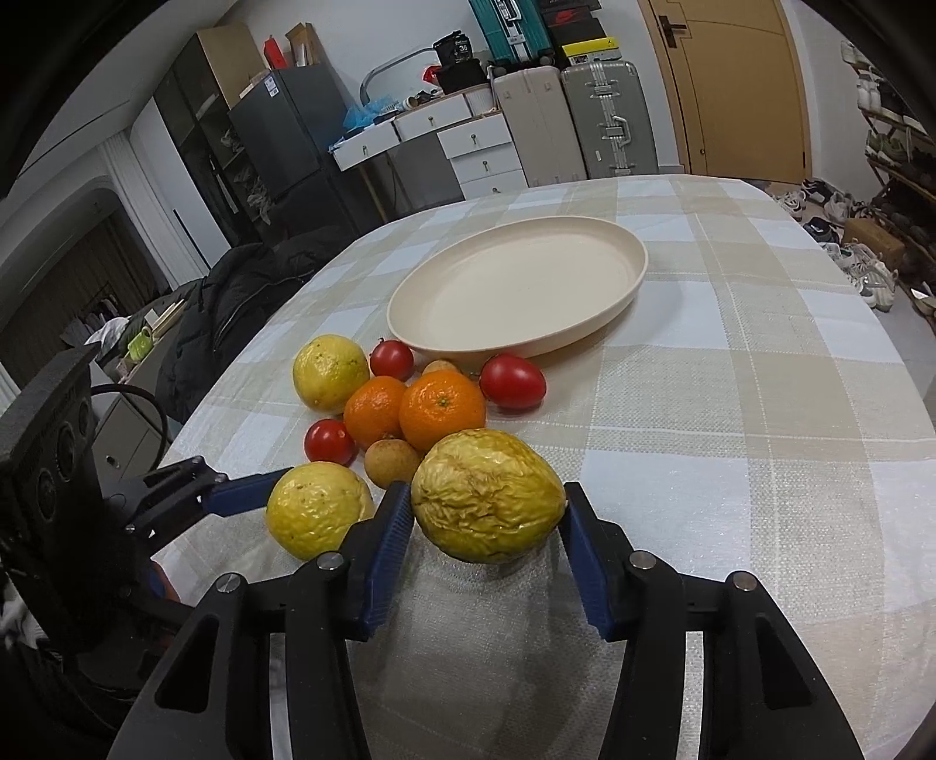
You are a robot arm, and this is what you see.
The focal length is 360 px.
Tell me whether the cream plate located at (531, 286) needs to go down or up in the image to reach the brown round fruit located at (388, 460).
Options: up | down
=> down
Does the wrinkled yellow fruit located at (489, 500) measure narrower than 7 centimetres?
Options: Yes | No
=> Yes
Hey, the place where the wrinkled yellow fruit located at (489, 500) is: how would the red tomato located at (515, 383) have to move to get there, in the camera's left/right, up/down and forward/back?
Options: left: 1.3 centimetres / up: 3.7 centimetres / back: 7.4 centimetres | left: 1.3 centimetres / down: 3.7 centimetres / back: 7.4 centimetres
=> left: 1.3 centimetres / down: 3.7 centimetres / back: 7.4 centimetres
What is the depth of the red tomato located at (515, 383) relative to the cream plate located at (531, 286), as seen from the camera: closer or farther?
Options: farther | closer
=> closer
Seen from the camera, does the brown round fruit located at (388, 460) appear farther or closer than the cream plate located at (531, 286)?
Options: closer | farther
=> closer
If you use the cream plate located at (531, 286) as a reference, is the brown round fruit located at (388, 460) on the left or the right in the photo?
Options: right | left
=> left
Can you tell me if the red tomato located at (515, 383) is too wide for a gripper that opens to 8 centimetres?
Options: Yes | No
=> No
